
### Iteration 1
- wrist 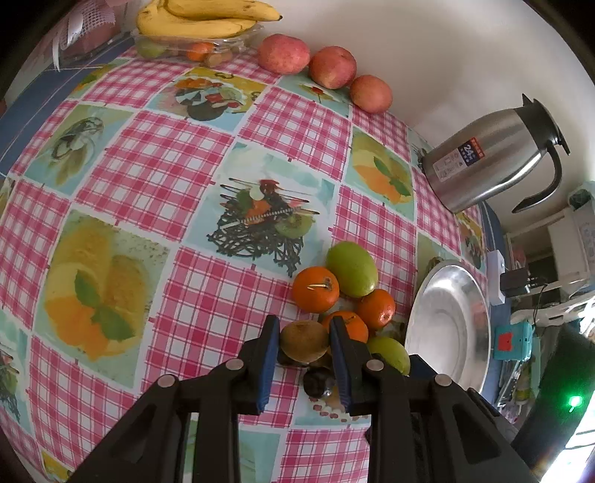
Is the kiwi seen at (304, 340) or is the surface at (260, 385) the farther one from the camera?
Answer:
the kiwi seen at (304, 340)

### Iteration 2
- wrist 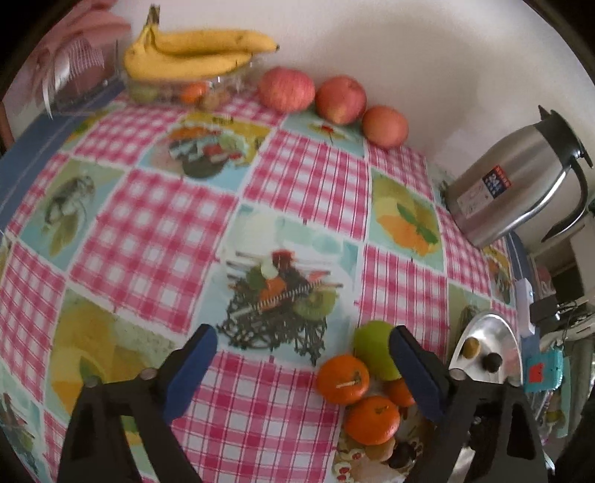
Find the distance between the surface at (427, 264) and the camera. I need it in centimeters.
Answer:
23.6 cm
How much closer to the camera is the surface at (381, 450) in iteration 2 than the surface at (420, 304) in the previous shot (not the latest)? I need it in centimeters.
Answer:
12.4 cm

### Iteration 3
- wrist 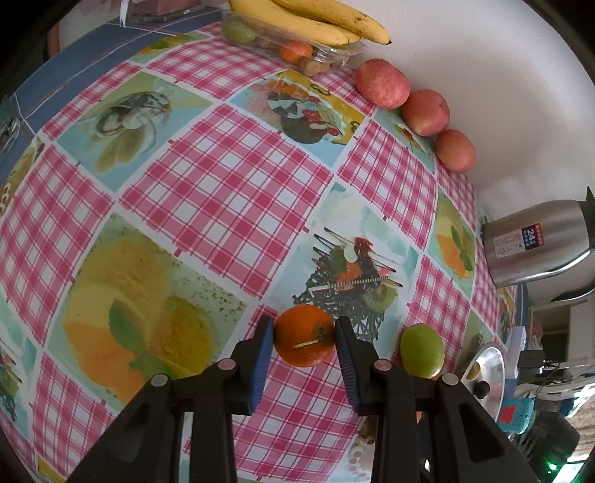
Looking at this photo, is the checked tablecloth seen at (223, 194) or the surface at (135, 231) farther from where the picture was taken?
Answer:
the checked tablecloth seen at (223, 194)
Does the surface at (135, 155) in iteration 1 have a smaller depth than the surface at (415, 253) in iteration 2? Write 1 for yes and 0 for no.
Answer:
1

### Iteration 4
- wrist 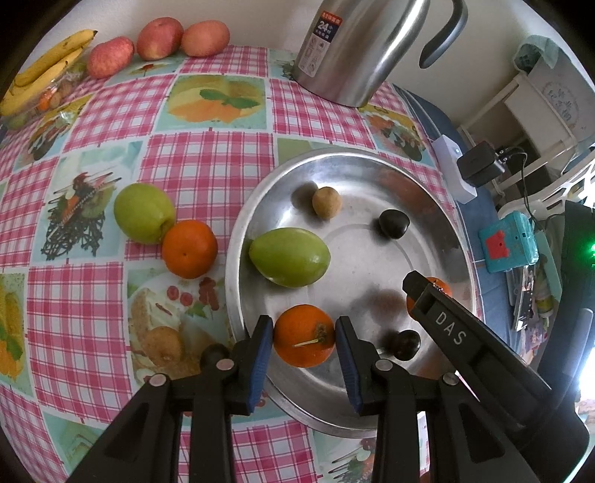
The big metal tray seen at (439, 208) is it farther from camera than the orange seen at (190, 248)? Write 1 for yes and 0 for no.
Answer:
1
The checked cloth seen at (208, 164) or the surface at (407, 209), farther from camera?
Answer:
the surface at (407, 209)
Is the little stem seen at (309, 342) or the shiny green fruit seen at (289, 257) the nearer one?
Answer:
the little stem

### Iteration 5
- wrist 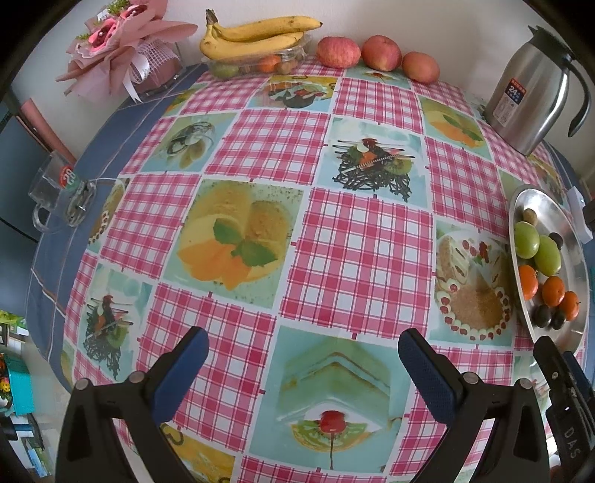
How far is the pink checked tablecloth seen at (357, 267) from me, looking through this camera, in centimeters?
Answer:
18.7 cm
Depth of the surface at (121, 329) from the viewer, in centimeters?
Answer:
17.6 cm
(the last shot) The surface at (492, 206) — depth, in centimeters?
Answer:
19.9 cm
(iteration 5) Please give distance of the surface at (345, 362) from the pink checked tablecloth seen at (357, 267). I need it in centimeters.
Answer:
7.8 cm
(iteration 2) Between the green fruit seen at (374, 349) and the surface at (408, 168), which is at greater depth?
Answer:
the surface at (408, 168)
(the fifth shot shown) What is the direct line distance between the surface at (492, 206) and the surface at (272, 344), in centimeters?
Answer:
28.8 cm
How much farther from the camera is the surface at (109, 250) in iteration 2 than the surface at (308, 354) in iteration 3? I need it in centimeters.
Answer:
2.3 cm
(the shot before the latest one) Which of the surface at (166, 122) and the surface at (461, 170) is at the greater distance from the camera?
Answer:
the surface at (461, 170)
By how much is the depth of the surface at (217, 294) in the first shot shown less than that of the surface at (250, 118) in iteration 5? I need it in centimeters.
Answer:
9.3 cm
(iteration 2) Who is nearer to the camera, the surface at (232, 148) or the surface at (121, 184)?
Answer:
the surface at (121, 184)
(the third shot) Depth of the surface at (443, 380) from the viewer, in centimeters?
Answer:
6.5 cm
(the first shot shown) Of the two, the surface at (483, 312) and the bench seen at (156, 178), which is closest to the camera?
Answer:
the bench seen at (156, 178)
